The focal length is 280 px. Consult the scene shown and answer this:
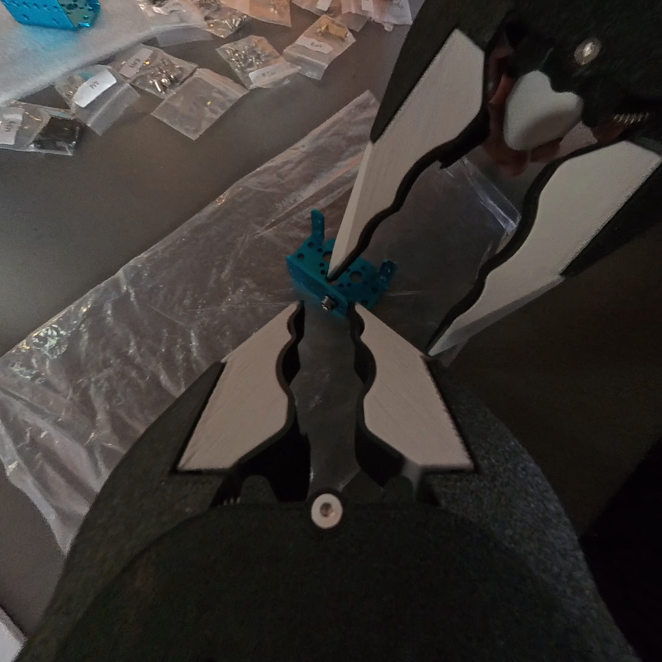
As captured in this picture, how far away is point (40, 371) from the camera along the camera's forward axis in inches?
5.81

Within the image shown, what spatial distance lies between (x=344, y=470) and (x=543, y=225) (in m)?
0.136

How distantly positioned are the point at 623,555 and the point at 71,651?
0.194 m

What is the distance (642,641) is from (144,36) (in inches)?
17.71

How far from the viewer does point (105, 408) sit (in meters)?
0.144

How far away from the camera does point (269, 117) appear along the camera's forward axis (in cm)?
20.1

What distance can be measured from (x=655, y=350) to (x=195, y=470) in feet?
0.804

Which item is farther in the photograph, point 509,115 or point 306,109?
point 306,109

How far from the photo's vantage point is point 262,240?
0.175 metres

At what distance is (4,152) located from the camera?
0.602ft

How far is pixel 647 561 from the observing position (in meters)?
0.117

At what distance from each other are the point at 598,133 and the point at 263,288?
16.8 centimetres

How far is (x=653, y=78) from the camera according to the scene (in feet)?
0.254

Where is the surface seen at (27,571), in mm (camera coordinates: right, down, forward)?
(-136, 108, 124)

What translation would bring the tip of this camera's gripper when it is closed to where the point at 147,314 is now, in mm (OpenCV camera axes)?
(-105, 5, 6)

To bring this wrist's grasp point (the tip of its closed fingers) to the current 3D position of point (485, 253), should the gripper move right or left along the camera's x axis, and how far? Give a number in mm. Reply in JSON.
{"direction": "right", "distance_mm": 99}

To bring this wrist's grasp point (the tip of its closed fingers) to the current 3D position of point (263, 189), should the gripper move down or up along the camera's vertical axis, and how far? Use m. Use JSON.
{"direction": "up", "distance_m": 0.080}

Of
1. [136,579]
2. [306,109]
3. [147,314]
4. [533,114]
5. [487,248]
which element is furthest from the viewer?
[306,109]

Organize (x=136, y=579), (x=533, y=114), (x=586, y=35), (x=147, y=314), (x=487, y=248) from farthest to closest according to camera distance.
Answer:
1. (x=487, y=248)
2. (x=147, y=314)
3. (x=533, y=114)
4. (x=586, y=35)
5. (x=136, y=579)

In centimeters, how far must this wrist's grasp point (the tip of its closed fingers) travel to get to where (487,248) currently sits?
11.1

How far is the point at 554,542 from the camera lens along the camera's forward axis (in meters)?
0.051

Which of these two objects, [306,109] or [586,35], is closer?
[586,35]

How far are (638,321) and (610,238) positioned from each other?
120mm

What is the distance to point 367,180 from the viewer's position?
0.389 feet

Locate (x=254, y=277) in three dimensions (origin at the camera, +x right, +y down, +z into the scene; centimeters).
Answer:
(-4.6, -3.3, 16.8)

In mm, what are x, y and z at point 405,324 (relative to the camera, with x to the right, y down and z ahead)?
(44, -4, 163)
